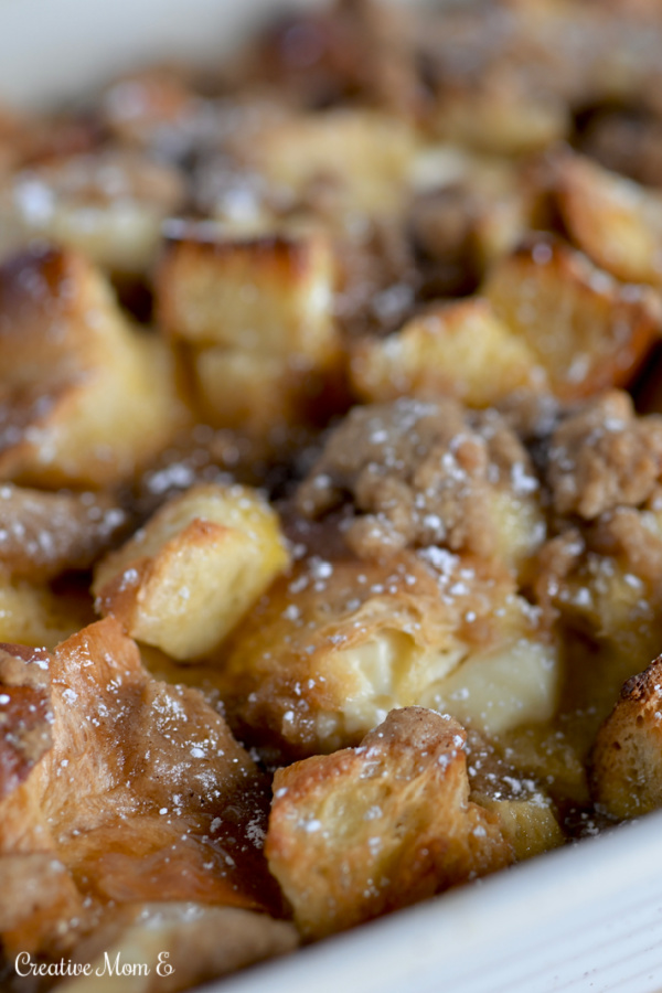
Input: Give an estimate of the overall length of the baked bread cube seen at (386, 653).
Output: Maybe 4.0 centimetres.
